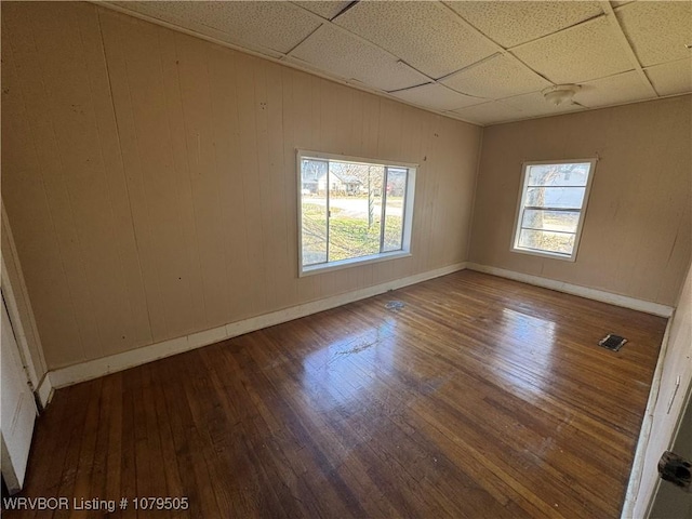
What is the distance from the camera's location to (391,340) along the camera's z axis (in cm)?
278

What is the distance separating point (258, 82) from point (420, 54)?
1.42m

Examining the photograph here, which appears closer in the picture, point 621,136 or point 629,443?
point 629,443

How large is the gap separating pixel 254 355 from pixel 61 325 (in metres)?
1.38

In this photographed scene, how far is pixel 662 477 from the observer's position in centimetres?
54

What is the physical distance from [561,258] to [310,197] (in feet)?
12.7

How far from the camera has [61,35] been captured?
1.73m

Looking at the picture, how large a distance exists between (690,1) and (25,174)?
4.10 metres

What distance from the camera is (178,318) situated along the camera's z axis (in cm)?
248

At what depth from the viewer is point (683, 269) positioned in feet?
10.7

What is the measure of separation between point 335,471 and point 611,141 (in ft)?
16.1

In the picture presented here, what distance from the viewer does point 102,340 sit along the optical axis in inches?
85.2

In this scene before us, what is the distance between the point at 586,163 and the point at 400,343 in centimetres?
375

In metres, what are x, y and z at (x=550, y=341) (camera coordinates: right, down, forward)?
(2.06, 0.82, 2.81)

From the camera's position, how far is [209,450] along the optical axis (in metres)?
1.58

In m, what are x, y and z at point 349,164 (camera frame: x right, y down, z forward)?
(0.05, -1.16, 3.41)

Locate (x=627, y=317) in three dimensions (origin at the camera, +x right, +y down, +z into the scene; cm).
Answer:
(344, 71, 340)

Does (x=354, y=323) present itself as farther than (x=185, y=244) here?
Yes

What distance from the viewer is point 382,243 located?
13.5 ft

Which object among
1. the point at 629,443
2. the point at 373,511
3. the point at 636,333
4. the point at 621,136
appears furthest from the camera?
the point at 621,136

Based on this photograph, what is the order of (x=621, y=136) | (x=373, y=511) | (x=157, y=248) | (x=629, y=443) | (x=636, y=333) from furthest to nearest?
(x=621, y=136), (x=636, y=333), (x=157, y=248), (x=629, y=443), (x=373, y=511)

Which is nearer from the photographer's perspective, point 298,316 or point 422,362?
point 422,362

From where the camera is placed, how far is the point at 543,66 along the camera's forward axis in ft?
8.21
